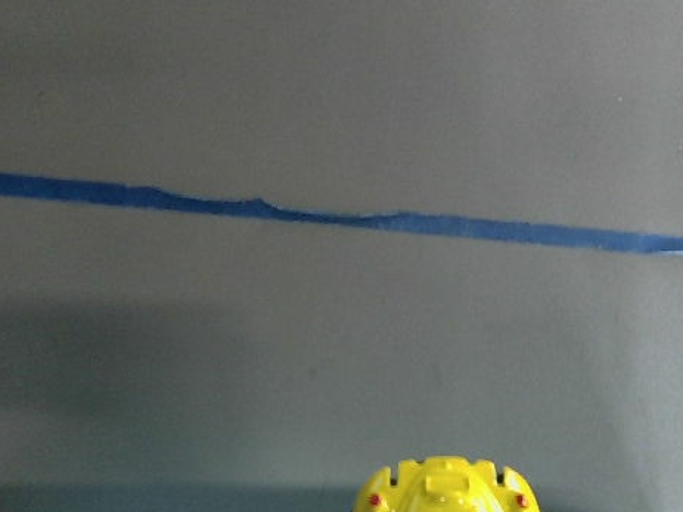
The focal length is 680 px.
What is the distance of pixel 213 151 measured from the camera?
12.21 inches

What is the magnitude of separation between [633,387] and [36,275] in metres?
0.28

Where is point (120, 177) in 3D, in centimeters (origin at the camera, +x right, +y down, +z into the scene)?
(-9.7, -3.4, 30.9)

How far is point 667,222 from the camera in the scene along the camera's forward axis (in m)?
0.31

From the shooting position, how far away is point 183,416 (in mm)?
309

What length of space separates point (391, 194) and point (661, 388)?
15.8 centimetres

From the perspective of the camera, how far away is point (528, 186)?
0.31 metres

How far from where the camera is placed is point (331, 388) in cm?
31.0

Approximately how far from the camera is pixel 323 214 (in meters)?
0.31

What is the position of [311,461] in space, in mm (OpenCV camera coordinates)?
(-13, 94, 309)

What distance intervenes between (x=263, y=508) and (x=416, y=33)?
0.744 ft

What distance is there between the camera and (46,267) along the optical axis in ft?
1.01

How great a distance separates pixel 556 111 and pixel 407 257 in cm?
9.6

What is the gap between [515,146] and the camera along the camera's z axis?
312mm

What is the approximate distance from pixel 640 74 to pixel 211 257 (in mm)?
214

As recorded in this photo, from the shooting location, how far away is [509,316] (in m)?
0.31

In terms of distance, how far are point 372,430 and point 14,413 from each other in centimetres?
15.8

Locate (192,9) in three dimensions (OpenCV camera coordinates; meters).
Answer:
(-0.065, -0.108, 0.310)
